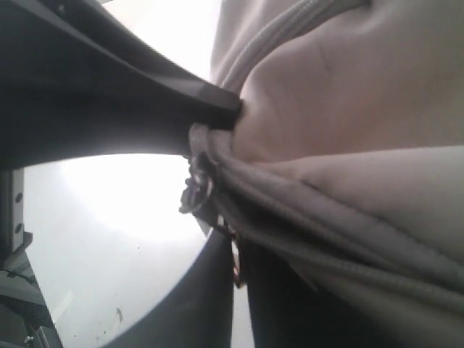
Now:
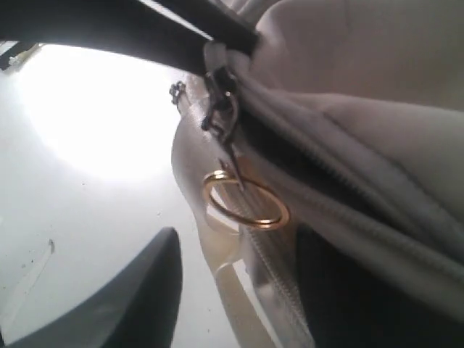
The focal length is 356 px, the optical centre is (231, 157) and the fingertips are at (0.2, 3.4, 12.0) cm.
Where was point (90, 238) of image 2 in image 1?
[152, 300]
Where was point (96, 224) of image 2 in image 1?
[155, 285]
